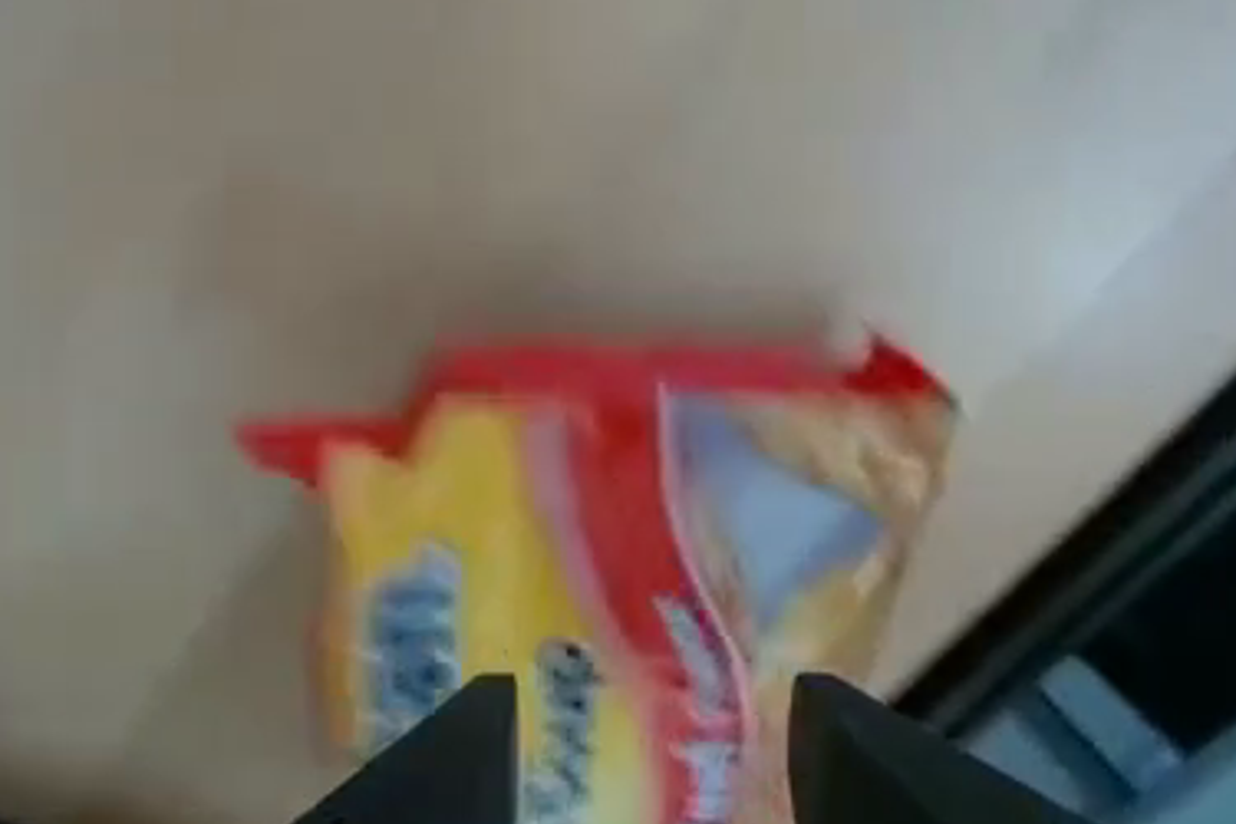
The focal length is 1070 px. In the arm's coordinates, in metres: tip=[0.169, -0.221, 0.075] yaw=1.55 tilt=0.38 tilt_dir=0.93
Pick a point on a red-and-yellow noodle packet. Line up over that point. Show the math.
Red-and-yellow noodle packet: pixel (624, 515)
Going straight down, the gripper lands at: (519, 494)
Error right in the picture ≈ 0.016 m
Error up in the picture ≈ -0.007 m
Picture right, in the arm's axes = (cos(yaw), sin(yaw)) = (cos(1.55), sin(1.55)) = (0.021, 1.000)
Picture up, in the arm's axes = (-sin(yaw), cos(yaw)) = (-1.000, 0.021)
Move = error right × picture right + error up × picture up = 0.016 × (0.021, 1.000) + (-0.007) × (-1.000, 0.021) = (0.007, 0.016) m
Target = tip + move = (0.169, -0.221) + (0.007, 0.016) = (0.176, -0.205) m
Distance to move = √(0.007² + 0.016²) = 0.017 m
Lined up to begin with (within 0.02 m)? 0.017 < 0.02, so yes
